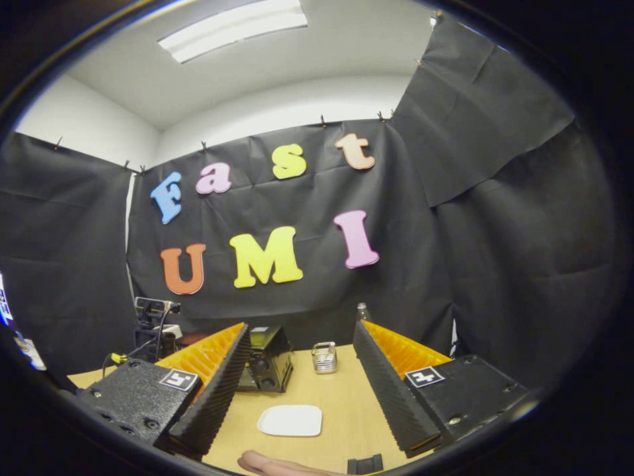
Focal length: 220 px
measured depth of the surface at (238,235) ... 44 inches
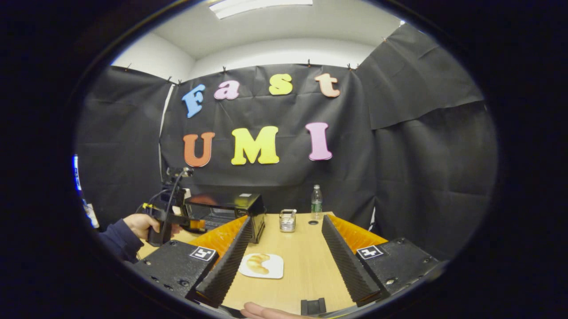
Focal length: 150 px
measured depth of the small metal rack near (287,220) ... 25 inches
